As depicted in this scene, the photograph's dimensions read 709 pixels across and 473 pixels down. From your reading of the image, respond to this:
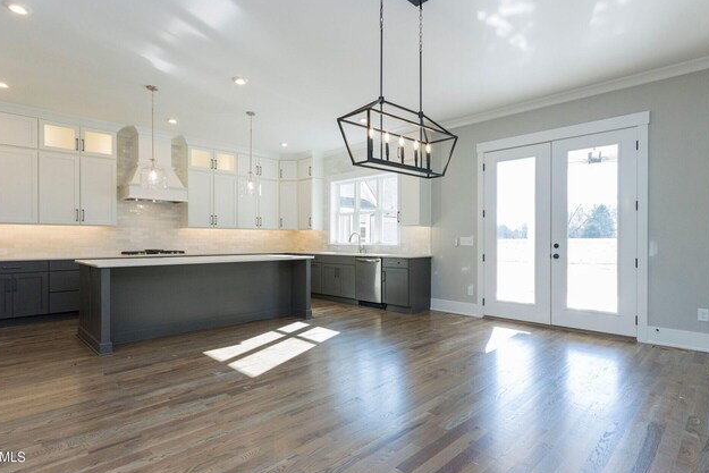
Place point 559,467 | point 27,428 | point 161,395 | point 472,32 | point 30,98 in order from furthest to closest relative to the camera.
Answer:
1. point 30,98
2. point 472,32
3. point 161,395
4. point 27,428
5. point 559,467

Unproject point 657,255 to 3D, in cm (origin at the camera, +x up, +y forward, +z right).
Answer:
(-20, 422, 320)

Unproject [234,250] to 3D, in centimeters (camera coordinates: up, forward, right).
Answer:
(-27, 785, -239)

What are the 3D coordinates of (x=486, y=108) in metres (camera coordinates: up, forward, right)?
(1.73, 5.37, 1.78)

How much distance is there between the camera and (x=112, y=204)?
614cm

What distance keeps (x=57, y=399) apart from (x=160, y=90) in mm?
3518

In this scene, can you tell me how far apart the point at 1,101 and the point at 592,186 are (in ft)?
24.6

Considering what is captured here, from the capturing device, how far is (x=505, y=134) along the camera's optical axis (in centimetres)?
540

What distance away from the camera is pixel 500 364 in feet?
11.5

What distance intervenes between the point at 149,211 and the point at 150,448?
18.1 ft

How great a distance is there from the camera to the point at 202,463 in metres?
1.95

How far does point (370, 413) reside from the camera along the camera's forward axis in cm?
253

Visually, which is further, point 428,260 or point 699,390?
point 428,260

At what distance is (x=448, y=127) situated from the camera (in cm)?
599

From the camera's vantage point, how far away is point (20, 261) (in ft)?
16.6

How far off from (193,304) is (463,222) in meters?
3.83

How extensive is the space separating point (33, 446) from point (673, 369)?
4.62 meters

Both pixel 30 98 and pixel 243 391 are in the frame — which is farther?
pixel 30 98

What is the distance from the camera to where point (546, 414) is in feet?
8.32

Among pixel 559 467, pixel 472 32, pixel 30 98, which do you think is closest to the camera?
pixel 559 467

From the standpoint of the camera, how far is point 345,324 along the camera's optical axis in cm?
511

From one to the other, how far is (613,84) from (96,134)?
7.05m

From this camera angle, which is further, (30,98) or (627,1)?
(30,98)
